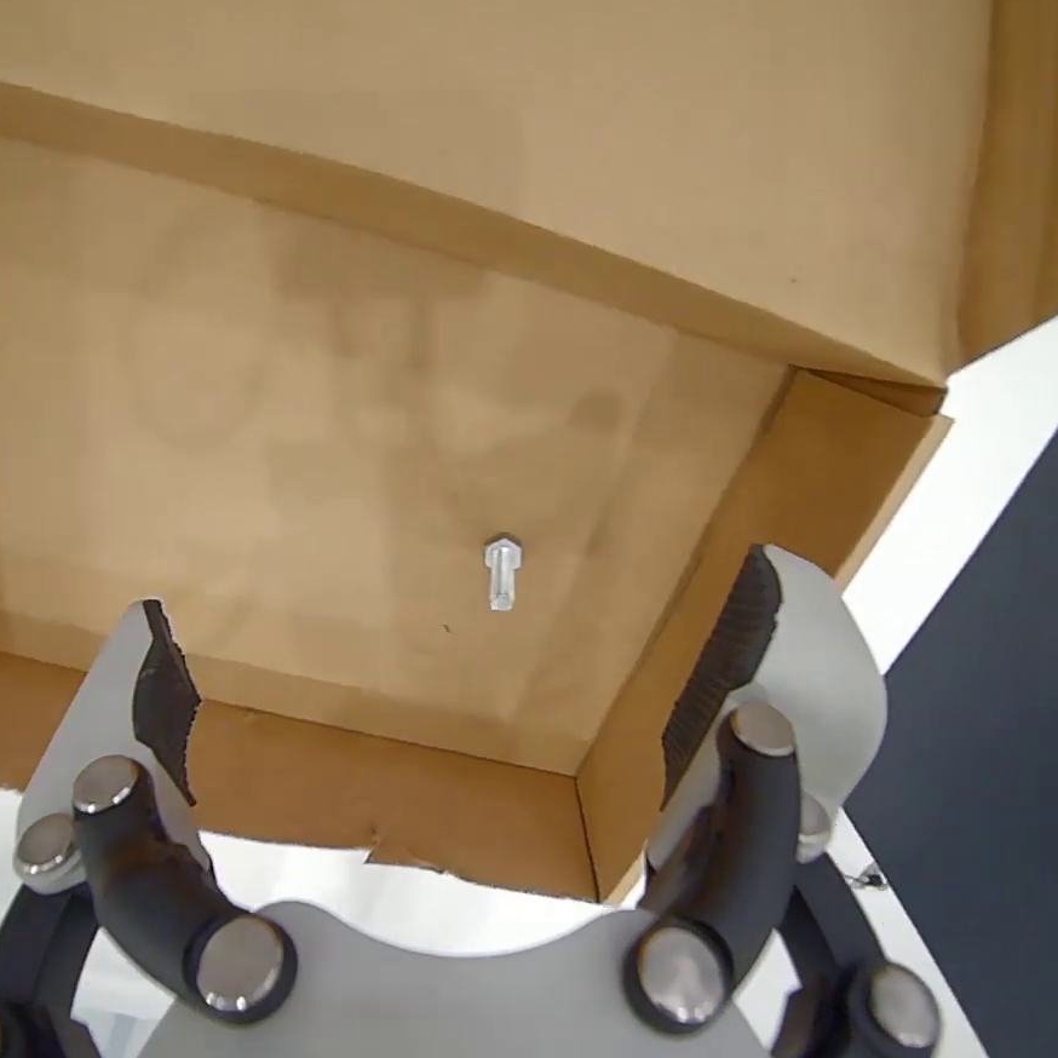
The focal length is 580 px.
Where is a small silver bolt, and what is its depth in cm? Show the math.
Pixel: (501, 576)
Opposite edges: (502, 535), (502, 611)
Size in the image = 611 - 535 = 76 px
Real size ~ 2.8 cm
Distance = focal length * real size / size in the image = 580 * 2.8 / 76 = 21.4 cm
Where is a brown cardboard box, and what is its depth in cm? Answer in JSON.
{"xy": [207, 417], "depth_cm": 20.1}
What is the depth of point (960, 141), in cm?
12.2
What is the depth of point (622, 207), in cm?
11.4
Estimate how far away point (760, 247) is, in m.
0.118
